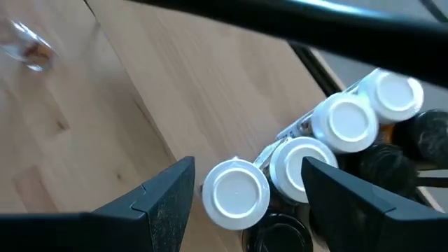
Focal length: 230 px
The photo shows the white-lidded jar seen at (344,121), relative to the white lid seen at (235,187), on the right.
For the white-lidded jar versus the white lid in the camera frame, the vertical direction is up.
